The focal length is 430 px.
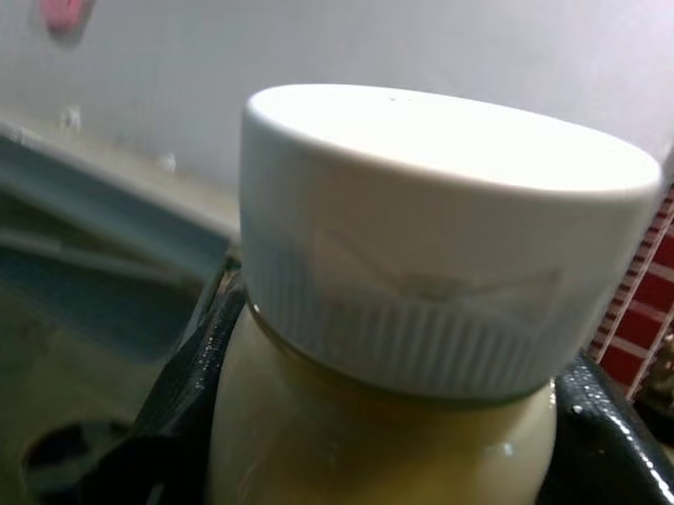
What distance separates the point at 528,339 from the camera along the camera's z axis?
7.0 centimetres

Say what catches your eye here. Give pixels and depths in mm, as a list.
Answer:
- white ribbed cap (443, 209): 60 mm

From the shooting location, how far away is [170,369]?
65mm

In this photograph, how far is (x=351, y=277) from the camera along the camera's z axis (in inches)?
2.52

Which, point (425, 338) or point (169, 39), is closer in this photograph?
point (425, 338)

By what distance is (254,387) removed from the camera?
62 millimetres

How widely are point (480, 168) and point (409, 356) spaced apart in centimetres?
3.2

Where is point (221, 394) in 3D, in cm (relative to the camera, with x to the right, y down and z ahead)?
(-1.8, 2.1, 6.2)

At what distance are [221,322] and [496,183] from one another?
0.050 m

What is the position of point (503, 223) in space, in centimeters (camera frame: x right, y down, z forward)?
(2.5, -0.4, 6.4)

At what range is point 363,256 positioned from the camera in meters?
0.062

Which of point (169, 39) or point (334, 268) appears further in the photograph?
point (169, 39)

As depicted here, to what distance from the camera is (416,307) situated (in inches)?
2.47

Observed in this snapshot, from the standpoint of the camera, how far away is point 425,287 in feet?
0.204

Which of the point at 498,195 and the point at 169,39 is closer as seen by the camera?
the point at 498,195

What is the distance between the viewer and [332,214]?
63mm

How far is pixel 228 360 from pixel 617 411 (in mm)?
60
